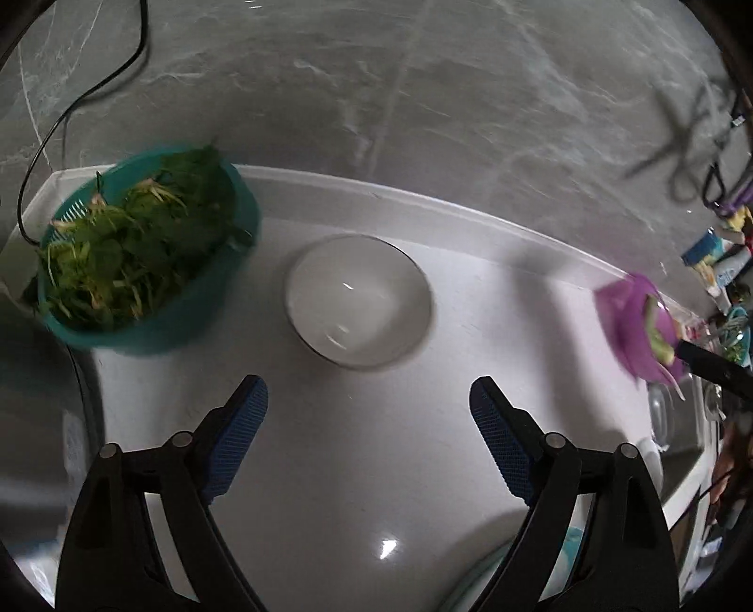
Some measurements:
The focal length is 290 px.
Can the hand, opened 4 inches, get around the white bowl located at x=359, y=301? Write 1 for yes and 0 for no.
0
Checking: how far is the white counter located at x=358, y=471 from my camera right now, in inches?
8 inches
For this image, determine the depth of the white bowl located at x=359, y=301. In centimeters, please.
27 centimeters
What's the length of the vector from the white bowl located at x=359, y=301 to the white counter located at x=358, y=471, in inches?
6 inches
